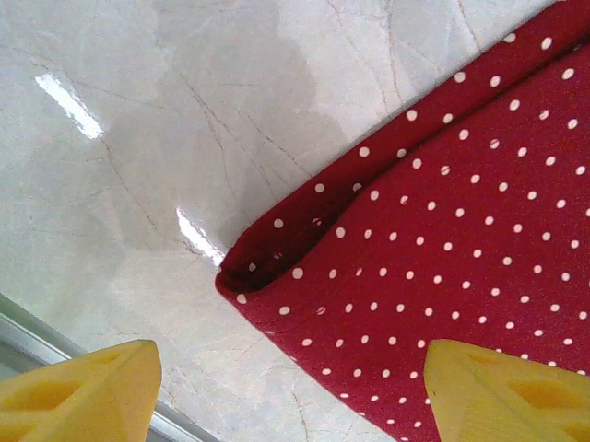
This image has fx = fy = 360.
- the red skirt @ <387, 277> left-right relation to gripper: right
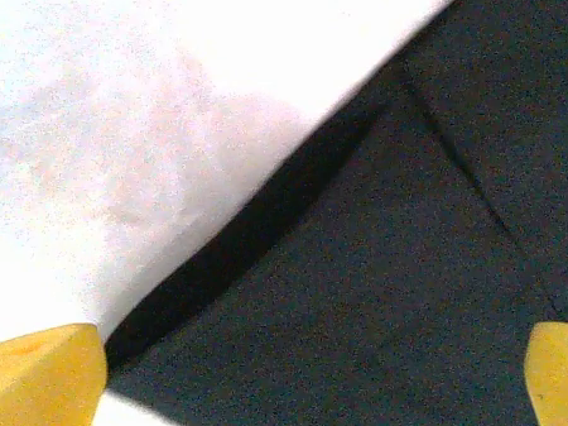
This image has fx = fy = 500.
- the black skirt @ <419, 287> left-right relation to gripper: right
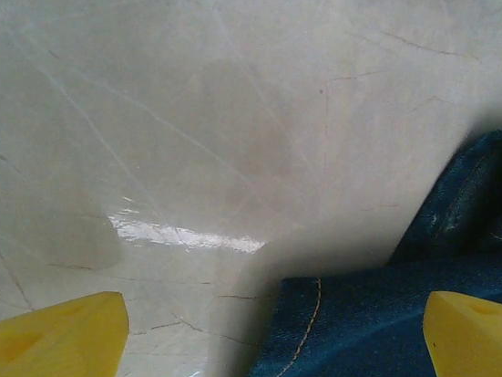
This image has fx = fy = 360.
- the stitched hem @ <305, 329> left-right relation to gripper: right
